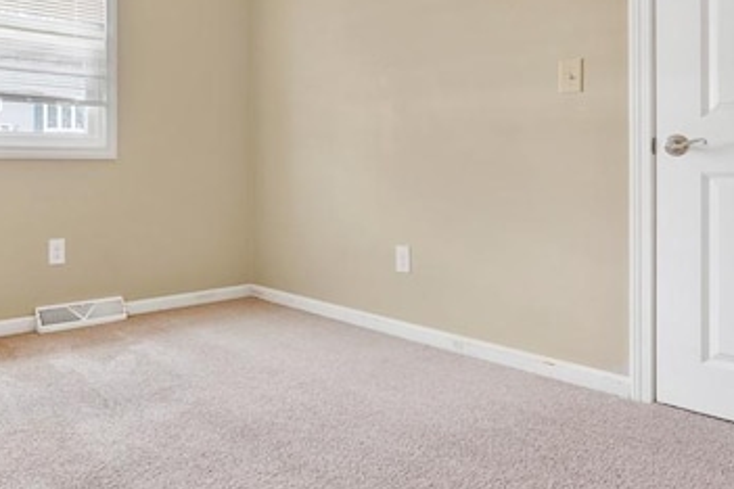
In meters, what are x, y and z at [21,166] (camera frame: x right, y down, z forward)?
(-1.70, -0.38, 2.78)

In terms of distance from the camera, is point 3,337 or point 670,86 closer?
point 670,86

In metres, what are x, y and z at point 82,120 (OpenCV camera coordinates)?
(-1.52, -0.66, 3.05)

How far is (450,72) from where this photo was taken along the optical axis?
2.82 m

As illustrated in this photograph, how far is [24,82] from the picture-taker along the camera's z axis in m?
2.76

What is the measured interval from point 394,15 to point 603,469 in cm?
212

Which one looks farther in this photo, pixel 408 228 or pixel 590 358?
pixel 408 228

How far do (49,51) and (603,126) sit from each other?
8.32 feet

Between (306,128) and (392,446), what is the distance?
207 centimetres

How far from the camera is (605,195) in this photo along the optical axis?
2413mm

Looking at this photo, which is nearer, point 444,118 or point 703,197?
point 703,197

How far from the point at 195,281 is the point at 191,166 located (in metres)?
0.69

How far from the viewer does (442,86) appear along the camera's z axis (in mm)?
2858

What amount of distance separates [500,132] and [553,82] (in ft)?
0.94

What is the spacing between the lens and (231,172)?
373 centimetres

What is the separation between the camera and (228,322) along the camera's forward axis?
323 centimetres

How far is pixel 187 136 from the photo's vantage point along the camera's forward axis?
11.4 ft

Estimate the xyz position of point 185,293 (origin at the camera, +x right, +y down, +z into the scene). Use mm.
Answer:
(-1082, 288, 3564)

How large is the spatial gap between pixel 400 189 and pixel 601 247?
958 mm

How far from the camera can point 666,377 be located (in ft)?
7.73

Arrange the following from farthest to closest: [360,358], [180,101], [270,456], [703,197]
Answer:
[180,101], [360,358], [703,197], [270,456]

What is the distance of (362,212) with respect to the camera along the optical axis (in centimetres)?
325

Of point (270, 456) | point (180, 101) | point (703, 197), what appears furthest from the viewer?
point (180, 101)
